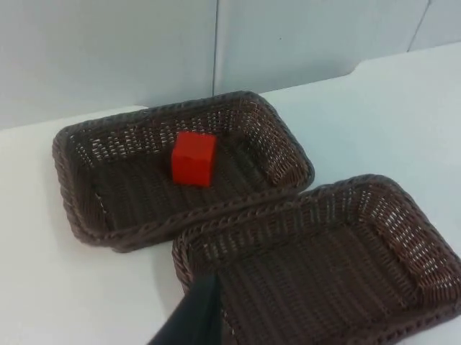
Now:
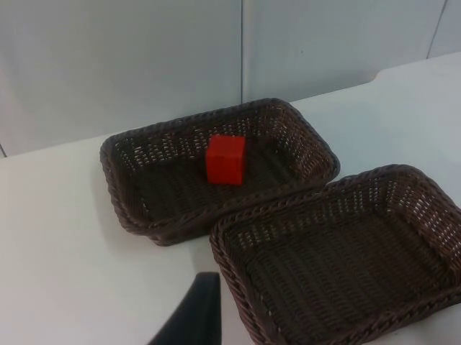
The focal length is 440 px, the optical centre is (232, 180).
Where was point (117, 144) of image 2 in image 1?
[72, 136]
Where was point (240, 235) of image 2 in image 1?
[205, 246]
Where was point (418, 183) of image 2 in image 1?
[392, 196]
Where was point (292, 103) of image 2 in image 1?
[267, 95]
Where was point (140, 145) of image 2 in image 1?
[99, 137]
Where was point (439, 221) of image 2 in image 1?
[412, 237]
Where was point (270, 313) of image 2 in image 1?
[233, 331]
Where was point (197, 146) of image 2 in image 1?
[162, 140]
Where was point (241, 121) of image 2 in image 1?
[212, 115]
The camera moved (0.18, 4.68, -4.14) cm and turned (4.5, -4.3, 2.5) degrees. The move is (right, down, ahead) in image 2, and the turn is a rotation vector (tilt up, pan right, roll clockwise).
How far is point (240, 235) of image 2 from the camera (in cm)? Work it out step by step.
Match in image 1: (205, 246)
Lens distortion: small
Without the rotation = (205, 246) rotated by (-4.5, 4.3, -2.5) degrees = (242, 282)
Parallax in y = 282 - 235 = 47 px
Pixels from centre = 282 - 180 = 102 px
Depth = (focal length * move down - pixels from centre * move ahead) / parallax = (440 * 4.68 - 102 * (-4.14)) / 47 = (2059.2 - (-422.28)) / 47 = 2481.48 / 47 = 52.8 cm
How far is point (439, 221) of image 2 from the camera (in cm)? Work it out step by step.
Match in image 1: (412, 237)
Lens distortion: small
Without the rotation = (412, 237) rotated by (-4.5, 4.3, -2.5) degrees = (458, 266)
Parallax in y = 266 - 221 = 45 px
Pixels from centre = 266 - 180 = 86 px
Depth = (focal length * move down - pixels from centre * move ahead) / parallax = (440 * 4.68 - 86 * (-4.14)) / 45 = (2059.2 - (-356.04)) / 45 = 2415.24 / 45 = 53.7 cm
